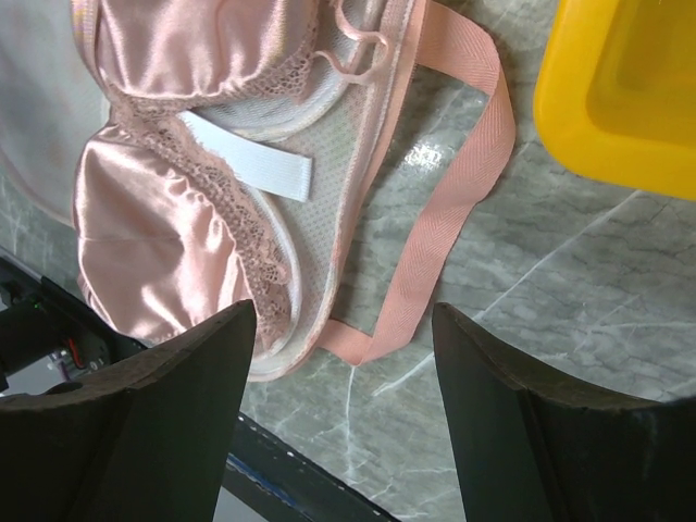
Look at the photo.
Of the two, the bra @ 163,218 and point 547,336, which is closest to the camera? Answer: Point 547,336 is nearer.
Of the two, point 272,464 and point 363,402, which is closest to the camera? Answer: Point 363,402 is nearer.
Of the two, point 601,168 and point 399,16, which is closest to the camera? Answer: Point 601,168 is nearer.
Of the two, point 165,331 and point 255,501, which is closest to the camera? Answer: Point 165,331 is nearer.
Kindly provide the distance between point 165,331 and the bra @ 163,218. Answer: Around 2.9 in.
